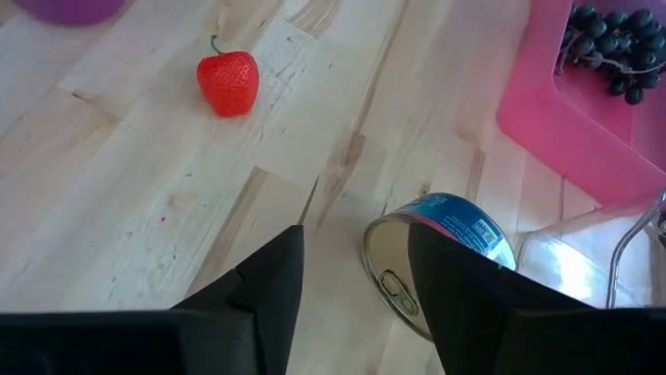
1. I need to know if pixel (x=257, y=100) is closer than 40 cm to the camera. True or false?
True.
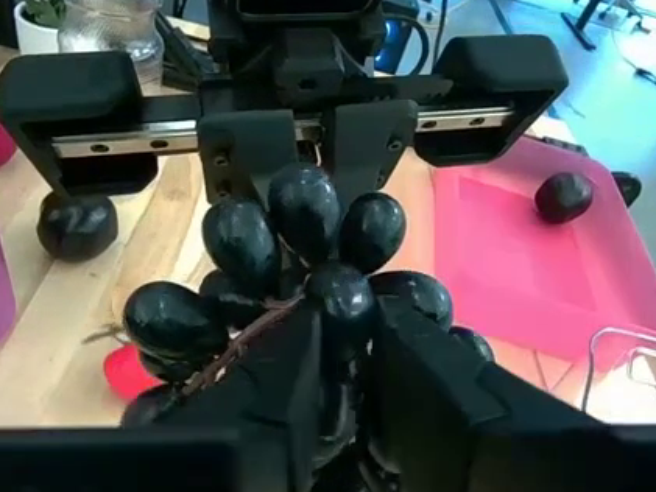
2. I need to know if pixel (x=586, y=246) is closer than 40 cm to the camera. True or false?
False.
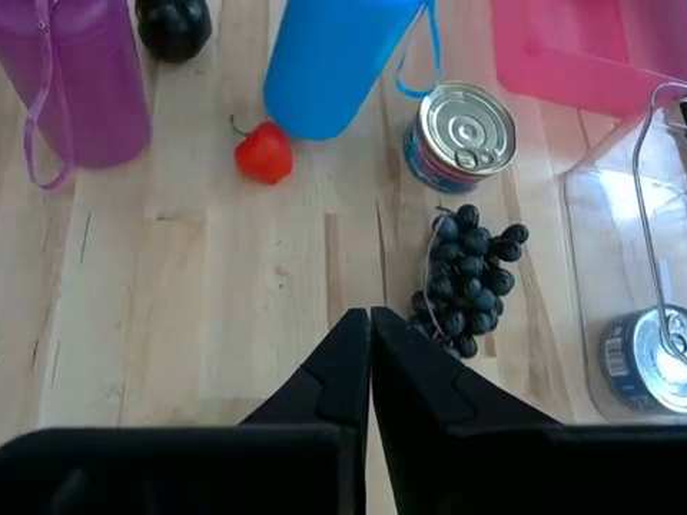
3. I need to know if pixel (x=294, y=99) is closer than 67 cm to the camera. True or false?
True.
